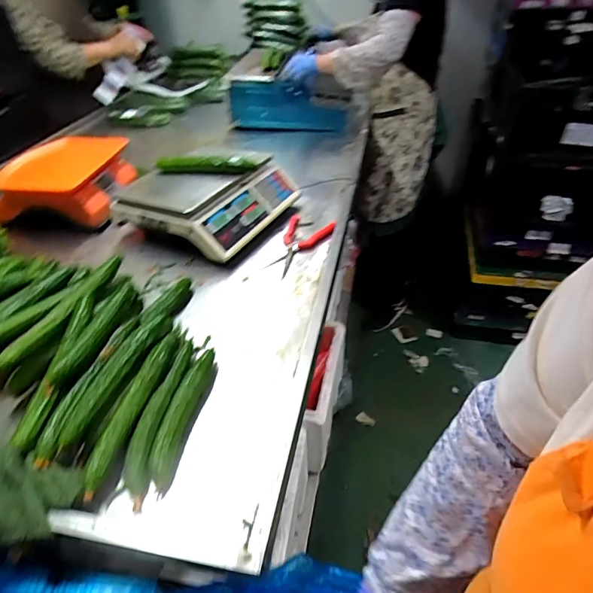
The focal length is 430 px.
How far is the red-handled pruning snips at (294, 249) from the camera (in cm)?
94.8
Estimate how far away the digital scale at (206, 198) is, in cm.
100.5
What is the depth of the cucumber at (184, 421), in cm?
60.9
